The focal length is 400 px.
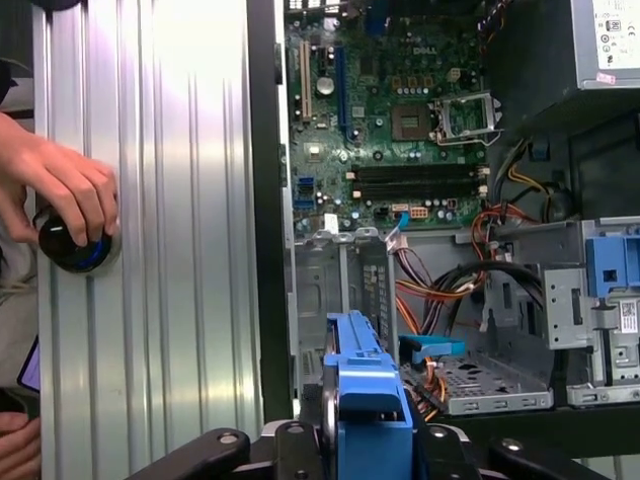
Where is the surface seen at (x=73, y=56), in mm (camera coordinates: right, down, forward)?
(-283, -211, 457)

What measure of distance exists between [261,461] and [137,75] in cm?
47.8

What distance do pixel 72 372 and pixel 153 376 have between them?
0.287ft

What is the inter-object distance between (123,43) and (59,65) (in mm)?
76

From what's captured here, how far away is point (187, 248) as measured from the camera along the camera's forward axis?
17.72 inches

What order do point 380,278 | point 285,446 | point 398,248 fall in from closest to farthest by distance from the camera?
point 285,446 → point 380,278 → point 398,248

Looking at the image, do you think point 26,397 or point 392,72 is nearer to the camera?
point 392,72

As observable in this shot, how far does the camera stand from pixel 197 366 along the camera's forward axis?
0.44 m

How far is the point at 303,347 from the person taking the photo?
447mm

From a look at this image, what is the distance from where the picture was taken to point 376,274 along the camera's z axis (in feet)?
1.21

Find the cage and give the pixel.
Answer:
(339, 270)

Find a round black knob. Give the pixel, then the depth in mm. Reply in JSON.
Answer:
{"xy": [72, 245], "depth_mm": 393}

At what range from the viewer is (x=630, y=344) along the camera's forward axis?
0.31 metres

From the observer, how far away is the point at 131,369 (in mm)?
439

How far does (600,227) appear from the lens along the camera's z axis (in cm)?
30.9

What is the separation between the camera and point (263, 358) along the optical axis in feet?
0.91

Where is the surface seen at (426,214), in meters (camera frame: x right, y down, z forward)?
(0.117, -0.028, 0.441)

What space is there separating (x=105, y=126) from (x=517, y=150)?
0.47m

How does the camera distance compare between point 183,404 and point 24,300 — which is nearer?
point 183,404
